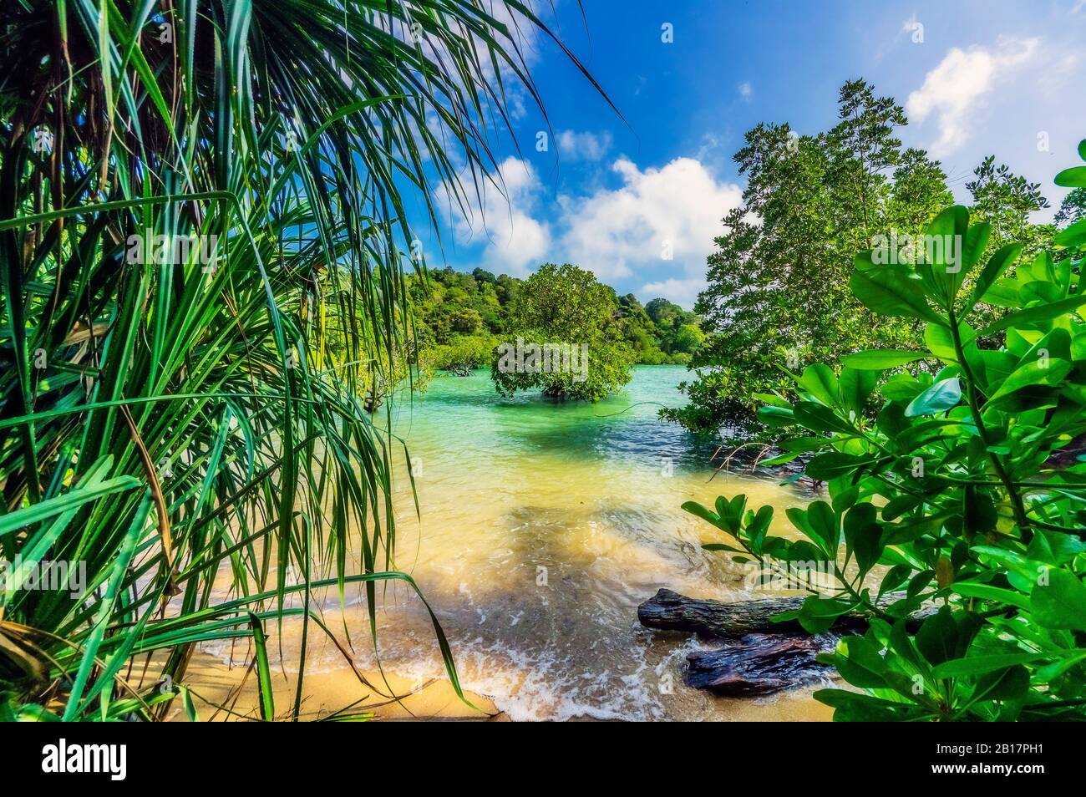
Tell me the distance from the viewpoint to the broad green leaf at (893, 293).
0.65 m
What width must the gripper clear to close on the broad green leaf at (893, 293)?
0.07 m
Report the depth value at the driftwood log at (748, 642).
2.20 m
